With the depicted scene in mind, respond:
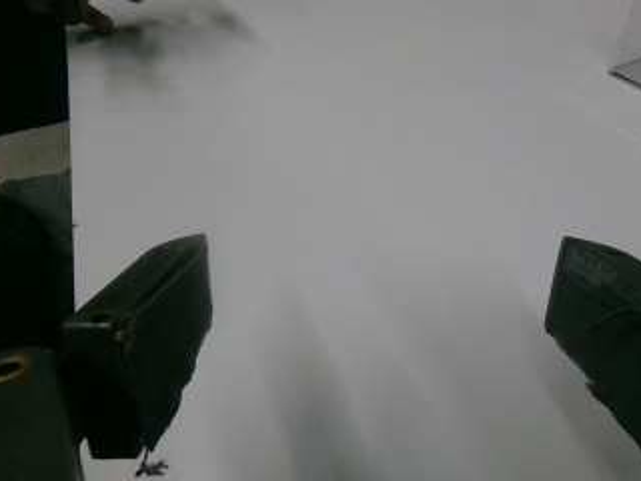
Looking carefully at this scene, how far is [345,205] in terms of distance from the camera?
21.1cm

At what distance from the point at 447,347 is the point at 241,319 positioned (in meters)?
0.079

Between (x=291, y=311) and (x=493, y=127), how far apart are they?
15.9 centimetres

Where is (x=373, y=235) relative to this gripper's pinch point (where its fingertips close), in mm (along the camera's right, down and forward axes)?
(11, -9, 83)

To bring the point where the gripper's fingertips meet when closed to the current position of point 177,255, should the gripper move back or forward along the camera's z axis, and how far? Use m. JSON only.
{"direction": "back", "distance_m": 0.029}

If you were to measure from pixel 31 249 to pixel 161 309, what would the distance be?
7.26 inches

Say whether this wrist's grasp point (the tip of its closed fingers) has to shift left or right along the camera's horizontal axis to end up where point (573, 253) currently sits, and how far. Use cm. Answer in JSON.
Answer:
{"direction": "right", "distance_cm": 3.7}

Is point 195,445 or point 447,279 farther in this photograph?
point 447,279

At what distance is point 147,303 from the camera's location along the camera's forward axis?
2.73 inches

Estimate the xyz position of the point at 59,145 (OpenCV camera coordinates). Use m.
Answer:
(-0.888, -0.324, 1.506)

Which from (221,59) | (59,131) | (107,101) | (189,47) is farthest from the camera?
(59,131)

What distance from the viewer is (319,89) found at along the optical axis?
29.5 centimetres

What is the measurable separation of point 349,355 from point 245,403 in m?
0.039

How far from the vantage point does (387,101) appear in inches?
10.83

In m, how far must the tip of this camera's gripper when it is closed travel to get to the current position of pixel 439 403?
0.060

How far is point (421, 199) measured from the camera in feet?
0.681

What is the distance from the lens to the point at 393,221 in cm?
20.0

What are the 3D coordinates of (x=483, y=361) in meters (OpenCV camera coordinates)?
(0.056, 0.042, 0.147)

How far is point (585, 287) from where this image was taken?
8.1cm

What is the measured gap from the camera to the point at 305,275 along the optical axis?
0.604 ft

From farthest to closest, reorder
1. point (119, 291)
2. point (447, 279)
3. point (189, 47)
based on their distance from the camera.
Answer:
point (189, 47), point (447, 279), point (119, 291)

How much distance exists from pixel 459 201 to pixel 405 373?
92mm

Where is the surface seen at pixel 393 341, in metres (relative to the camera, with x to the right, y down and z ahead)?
(0.027, 0.037, 0.157)

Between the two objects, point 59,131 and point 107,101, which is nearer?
point 107,101

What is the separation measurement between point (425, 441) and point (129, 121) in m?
0.270

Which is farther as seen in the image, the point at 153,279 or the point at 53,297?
the point at 53,297

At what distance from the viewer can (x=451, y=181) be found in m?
0.214
